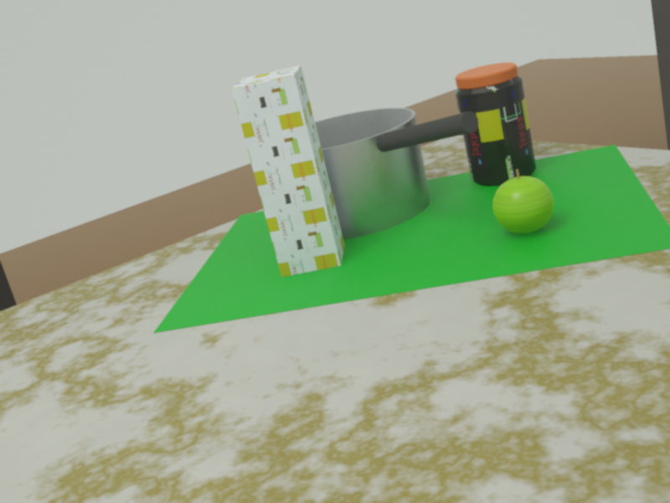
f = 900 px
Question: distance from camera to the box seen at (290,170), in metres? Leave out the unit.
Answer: 0.973

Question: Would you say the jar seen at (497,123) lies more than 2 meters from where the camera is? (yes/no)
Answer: no

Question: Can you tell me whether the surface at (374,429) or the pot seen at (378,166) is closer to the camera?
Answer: surface at (374,429)

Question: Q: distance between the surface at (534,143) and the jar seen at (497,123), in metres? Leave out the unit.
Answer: 0.213

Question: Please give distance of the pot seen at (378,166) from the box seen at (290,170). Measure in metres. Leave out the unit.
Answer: 0.140

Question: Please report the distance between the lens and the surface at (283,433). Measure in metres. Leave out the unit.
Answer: 0.682

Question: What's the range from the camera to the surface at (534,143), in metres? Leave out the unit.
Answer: 1.314

